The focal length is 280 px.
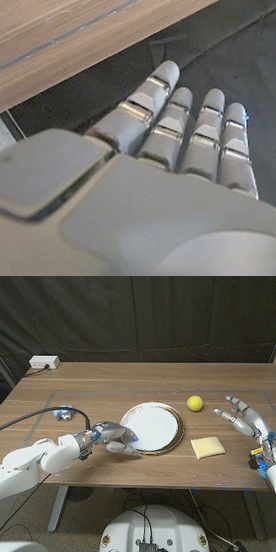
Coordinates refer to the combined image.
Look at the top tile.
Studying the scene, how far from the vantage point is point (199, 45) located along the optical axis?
66.1 centimetres

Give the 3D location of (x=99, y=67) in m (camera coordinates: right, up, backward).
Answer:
(-0.082, 0.155, -0.710)

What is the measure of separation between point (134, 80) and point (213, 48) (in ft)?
0.666

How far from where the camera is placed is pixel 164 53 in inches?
26.76

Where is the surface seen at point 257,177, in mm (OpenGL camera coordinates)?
(299, -96, -680)

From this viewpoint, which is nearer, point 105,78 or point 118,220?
point 118,220

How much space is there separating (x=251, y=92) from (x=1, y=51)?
0.499m

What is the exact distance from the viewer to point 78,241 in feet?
0.194

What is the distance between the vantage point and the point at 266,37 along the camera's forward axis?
24.55 inches

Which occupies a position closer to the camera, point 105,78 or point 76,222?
point 76,222

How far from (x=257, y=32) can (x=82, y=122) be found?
0.462 meters

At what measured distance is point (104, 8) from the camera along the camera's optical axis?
1.320ft

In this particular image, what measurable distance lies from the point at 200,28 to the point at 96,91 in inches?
11.08

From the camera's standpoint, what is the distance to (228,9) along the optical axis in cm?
63.2

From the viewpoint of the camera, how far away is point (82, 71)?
2.357 ft

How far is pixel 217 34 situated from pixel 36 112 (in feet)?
1.494

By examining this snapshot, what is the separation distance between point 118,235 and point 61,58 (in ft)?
1.667

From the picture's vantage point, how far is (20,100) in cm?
69.3

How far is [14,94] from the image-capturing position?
0.627 metres

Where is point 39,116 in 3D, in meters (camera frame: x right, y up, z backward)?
(-0.215, 0.051, -0.751)
